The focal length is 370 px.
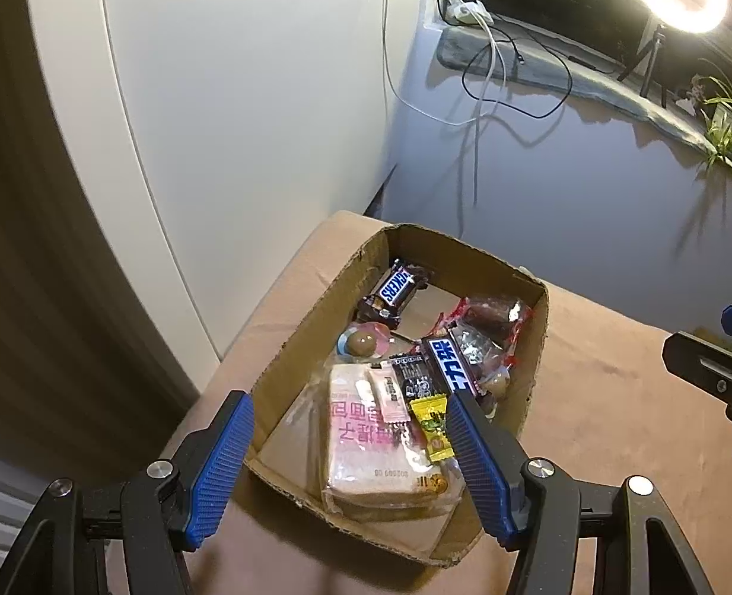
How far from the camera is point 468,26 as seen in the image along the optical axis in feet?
1.840

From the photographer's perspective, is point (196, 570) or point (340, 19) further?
point (340, 19)

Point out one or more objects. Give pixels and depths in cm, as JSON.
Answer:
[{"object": "cardboard box", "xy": [297, 335], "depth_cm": 26.0}, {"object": "big pink packet", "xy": [374, 441], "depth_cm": 22.7}, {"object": "small yellow sachet", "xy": [430, 420], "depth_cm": 23.7}, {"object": "round jelly cup", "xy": [363, 341], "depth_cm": 31.1}]

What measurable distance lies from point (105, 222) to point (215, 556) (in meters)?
0.229

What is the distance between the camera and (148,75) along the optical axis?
0.131 m

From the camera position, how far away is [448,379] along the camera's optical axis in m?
0.261

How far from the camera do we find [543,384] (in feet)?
1.024

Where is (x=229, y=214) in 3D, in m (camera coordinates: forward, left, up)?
(0.256, 0.102, 0.063)

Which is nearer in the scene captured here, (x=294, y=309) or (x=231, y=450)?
(x=231, y=450)

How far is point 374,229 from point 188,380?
270 mm

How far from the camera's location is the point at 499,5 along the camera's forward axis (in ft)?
3.142

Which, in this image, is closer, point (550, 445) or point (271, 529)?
point (271, 529)

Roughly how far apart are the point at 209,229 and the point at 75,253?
98 millimetres

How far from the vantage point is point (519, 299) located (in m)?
0.314

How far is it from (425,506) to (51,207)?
30.8cm

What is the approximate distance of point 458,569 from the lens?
0.205 metres

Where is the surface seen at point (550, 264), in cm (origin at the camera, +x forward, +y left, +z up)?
(81.2, -45.2, 8.2)

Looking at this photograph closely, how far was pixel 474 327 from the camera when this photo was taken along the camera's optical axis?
31.0cm
